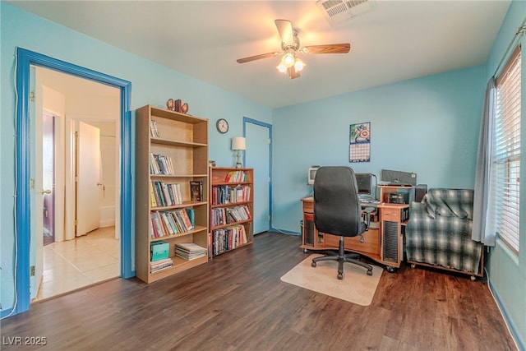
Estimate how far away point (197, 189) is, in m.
2.951
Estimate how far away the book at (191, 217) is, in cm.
288.7
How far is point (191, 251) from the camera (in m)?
2.777
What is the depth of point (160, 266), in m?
2.416
